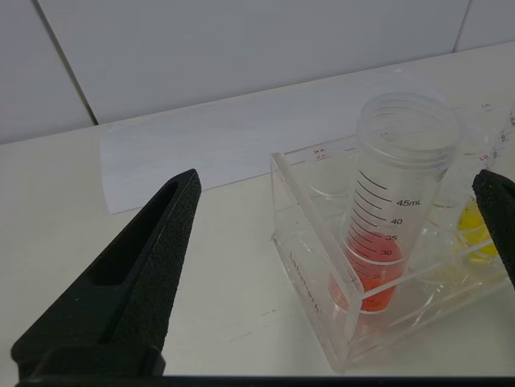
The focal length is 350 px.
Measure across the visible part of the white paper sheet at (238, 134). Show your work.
Actual span ≈ 30.9 cm
Endpoints: (102, 171), (429, 85)
Span in pixels = √((429 - 102)² + (171 - 85)²) = 338 px
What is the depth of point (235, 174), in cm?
26.2
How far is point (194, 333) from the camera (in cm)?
18.4
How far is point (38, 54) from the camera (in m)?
0.25
